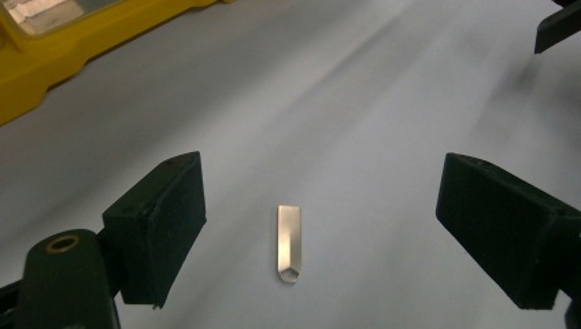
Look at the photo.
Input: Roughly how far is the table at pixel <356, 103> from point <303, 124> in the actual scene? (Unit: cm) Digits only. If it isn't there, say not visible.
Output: 4.8
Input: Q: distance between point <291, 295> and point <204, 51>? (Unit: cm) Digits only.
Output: 16.3
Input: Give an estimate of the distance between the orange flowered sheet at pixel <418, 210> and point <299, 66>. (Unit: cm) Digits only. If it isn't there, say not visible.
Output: not visible
